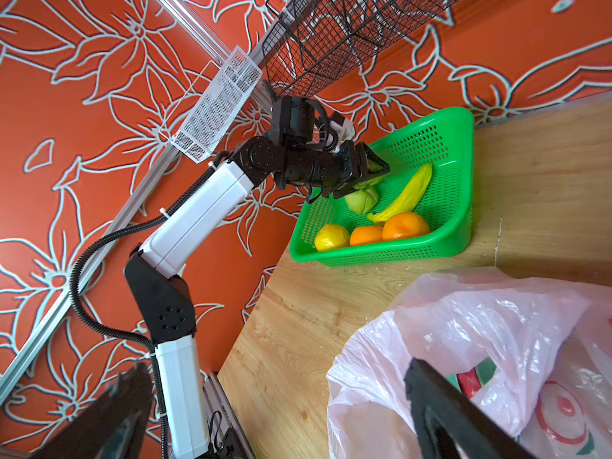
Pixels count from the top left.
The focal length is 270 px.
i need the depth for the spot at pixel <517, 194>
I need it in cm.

approximately 43.2 centimeters

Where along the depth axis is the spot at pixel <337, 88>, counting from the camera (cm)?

approximately 67.6 centimeters

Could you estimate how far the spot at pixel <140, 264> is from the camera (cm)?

approximately 32.8 centimeters

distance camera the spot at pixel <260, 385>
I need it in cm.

approximately 59.8 centimeters

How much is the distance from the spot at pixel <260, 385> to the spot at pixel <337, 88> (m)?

approximately 0.686 meters

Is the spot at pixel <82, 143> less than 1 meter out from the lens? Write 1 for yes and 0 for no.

1

